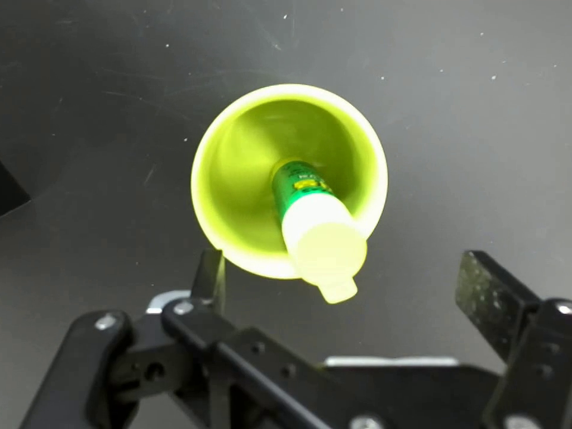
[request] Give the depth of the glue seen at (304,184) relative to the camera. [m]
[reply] 0.212 m
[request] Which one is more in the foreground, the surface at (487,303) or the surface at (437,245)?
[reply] the surface at (487,303)
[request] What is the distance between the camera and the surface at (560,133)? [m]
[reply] 0.298 m
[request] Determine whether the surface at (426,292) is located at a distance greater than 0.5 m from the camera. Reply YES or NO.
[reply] NO
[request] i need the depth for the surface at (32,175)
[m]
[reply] 0.276 m
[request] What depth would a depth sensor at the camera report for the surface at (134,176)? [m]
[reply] 0.282 m
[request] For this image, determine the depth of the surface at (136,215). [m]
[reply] 0.289 m
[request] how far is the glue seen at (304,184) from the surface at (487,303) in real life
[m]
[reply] 0.098 m
